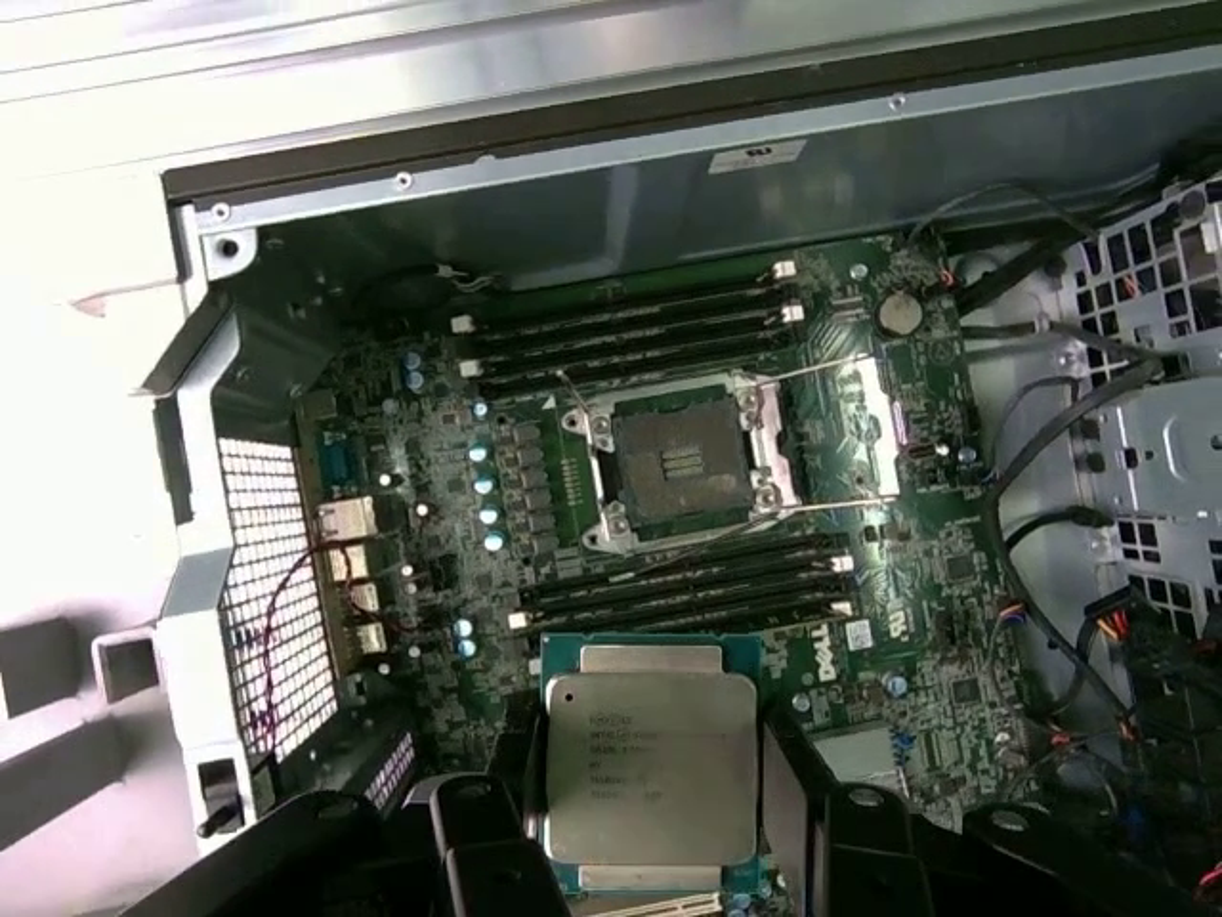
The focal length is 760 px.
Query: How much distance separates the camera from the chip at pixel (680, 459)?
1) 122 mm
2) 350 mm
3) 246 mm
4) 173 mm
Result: 2
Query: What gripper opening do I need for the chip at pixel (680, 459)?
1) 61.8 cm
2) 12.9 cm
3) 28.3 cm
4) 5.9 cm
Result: 4
